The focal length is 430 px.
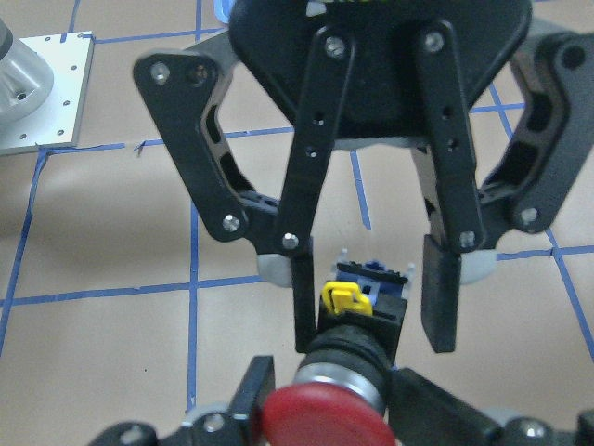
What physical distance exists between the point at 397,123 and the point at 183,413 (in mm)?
477

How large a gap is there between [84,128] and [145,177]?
15.2cm

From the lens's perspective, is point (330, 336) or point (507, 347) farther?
point (507, 347)

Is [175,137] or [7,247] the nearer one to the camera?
[175,137]

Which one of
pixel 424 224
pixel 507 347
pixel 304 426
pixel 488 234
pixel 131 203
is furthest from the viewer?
pixel 131 203

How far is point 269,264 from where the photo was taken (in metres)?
0.144

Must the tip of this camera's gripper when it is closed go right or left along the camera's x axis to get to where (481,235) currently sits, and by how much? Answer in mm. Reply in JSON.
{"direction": "right", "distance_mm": 44}

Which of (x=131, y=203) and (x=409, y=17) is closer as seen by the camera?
(x=409, y=17)

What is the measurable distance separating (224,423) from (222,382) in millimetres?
431

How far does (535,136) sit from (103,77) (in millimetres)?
773

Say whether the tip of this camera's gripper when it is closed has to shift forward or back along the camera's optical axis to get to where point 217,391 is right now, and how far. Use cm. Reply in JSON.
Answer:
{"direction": "forward", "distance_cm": 34.4}

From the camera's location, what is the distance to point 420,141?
0.126m

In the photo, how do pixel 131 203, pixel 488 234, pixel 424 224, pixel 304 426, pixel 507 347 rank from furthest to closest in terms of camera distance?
1. pixel 131 203
2. pixel 424 224
3. pixel 507 347
4. pixel 488 234
5. pixel 304 426

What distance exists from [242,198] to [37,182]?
0.636 meters

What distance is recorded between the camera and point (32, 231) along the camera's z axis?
61.3 cm

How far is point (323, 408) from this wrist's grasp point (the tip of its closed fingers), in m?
0.049

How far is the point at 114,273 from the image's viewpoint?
57.7 cm

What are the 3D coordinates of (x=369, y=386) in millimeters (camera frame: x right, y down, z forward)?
(20, 50, 129)

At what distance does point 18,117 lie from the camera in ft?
2.269

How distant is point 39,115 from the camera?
27.32 inches

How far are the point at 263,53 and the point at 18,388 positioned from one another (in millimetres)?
575

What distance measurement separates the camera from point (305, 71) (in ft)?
0.381

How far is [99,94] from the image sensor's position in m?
0.726

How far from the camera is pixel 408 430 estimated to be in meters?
0.106

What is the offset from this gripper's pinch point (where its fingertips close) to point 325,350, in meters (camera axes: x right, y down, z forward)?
(-0.003, -0.018, -0.023)

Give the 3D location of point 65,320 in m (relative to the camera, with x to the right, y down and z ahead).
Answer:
(-0.305, 0.129, 0.551)

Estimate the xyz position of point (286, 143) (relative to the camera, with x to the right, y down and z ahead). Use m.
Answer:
(-0.025, -0.118, 0.661)
